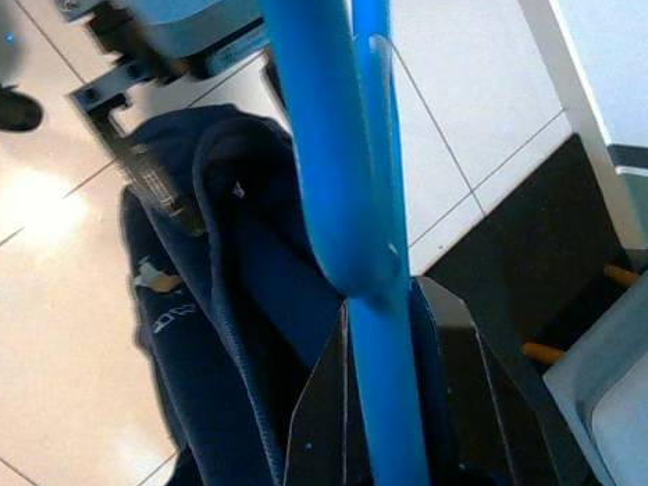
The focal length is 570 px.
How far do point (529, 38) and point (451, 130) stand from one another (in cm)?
26.6

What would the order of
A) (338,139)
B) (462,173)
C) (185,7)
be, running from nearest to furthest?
1. (338,139)
2. (185,7)
3. (462,173)

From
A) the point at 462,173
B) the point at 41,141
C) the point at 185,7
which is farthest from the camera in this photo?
the point at 462,173

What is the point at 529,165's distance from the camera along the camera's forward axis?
4.064ft

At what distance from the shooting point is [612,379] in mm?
1101

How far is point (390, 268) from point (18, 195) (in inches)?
40.05

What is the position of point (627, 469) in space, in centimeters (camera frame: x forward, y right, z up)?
(111.7, 59.6, -44.3)

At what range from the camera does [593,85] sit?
3.713 ft

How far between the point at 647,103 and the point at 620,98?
0.054 metres

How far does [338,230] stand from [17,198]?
1.018 metres

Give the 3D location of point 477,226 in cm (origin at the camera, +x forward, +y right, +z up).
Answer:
(122.1, 33.6, 3.8)

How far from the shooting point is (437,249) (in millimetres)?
1206

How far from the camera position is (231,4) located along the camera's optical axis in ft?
0.529

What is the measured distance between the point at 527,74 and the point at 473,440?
124.9cm

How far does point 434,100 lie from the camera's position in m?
1.117

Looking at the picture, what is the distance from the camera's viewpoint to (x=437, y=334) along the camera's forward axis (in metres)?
0.081

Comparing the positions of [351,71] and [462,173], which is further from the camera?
[462,173]

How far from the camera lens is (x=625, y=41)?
1.008m

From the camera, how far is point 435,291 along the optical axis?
9.1cm

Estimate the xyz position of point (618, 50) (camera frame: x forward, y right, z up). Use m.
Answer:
(1.034, 0.563, 0.367)

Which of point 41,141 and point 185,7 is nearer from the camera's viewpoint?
point 185,7

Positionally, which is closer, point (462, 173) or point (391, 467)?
point (391, 467)

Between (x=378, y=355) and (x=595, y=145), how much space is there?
1.338 meters
